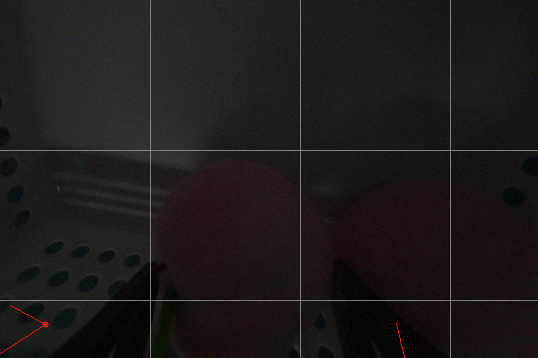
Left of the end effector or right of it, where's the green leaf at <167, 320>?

left

